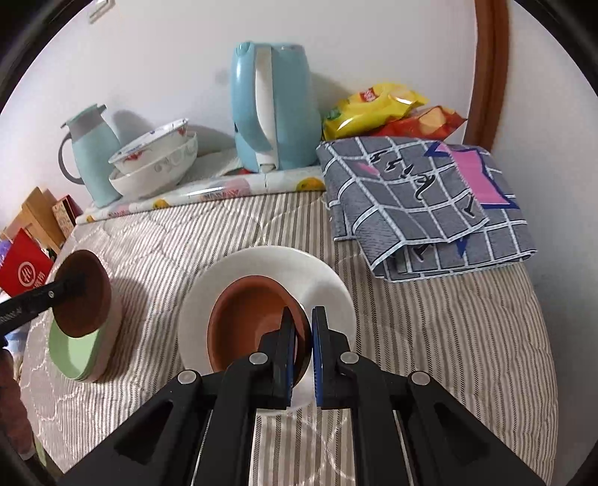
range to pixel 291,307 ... 108 millimetres.
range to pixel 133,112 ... 353 millimetres.
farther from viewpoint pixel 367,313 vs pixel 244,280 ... Pixel 367,313.
